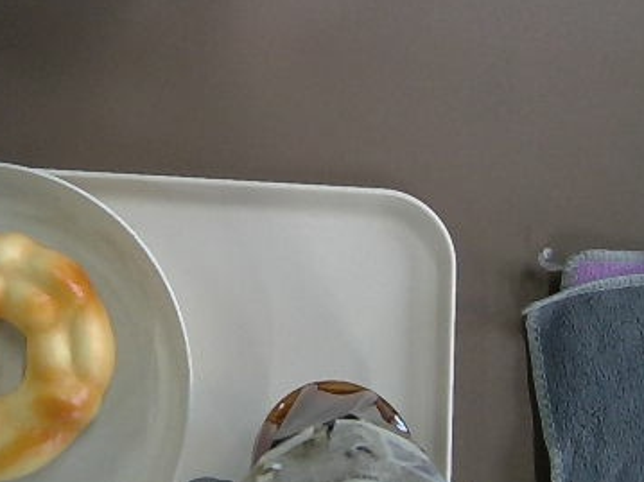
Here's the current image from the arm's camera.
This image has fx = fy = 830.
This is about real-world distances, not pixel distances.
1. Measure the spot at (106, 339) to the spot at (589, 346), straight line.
The Euclidean distance from the spot at (106, 339) to the spot at (589, 346) measures 213 millimetres.
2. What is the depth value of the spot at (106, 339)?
Seen from the camera, the spot at (106, 339) lies at a depth of 357 millimetres.
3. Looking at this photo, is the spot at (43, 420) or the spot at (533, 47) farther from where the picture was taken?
Of the spot at (43, 420) and the spot at (533, 47), the more distant from the viewpoint is the spot at (533, 47).
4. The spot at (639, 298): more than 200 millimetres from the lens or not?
Yep
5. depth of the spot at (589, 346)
In this image, the depth of the spot at (589, 346) is roughly 379 millimetres.
